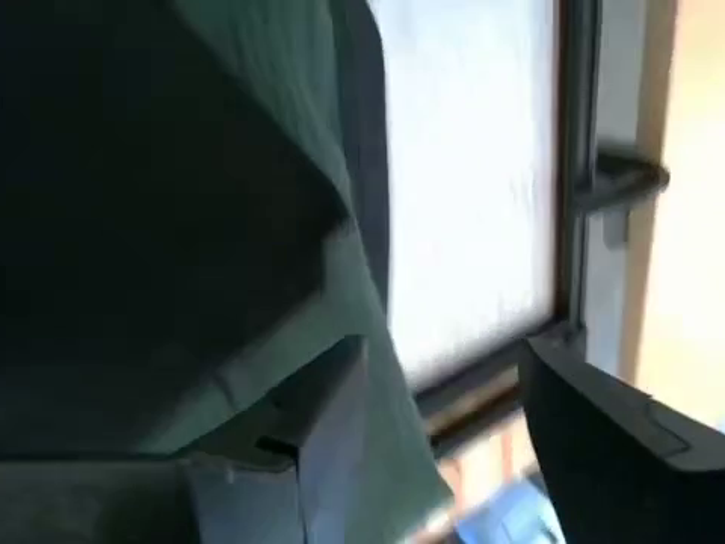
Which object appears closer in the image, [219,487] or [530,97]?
[219,487]

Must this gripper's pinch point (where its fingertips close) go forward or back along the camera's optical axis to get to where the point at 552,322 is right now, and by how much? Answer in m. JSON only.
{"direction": "forward", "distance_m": 0.316}

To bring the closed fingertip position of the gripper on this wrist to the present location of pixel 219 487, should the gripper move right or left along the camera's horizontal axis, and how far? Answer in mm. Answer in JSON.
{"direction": "left", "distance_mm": 29}

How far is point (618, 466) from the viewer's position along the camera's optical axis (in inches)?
2.54

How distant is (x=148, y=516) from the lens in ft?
0.117

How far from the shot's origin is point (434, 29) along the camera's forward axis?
26.1cm

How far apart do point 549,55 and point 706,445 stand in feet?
1.008

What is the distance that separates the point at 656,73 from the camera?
36.7 centimetres

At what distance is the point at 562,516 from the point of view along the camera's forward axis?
0.272 ft

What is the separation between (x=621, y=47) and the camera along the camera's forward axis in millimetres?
336

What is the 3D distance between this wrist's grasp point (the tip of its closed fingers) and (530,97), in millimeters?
264

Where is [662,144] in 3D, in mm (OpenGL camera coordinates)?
(245, 105, -383)

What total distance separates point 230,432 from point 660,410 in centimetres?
6.1

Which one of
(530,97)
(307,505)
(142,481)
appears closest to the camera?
(142,481)

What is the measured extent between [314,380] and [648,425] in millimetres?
50

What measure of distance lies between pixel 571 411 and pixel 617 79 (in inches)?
13.78

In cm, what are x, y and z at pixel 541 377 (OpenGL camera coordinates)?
(3.3, -2.0, -8.9)

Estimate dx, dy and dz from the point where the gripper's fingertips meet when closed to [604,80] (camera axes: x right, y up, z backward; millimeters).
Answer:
(156, 156, -231)

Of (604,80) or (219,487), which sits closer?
(219,487)

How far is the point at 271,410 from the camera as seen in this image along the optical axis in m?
0.070

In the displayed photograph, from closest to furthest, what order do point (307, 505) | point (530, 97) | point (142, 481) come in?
1. point (142, 481)
2. point (307, 505)
3. point (530, 97)

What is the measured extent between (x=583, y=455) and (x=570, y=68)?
1.027ft

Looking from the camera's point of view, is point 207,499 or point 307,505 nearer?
point 207,499

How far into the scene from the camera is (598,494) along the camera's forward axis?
7.0 centimetres

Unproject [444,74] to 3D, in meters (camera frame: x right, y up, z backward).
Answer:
(0.047, 0.112, -0.276)

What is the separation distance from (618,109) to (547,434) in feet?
1.164

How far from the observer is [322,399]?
0.073m
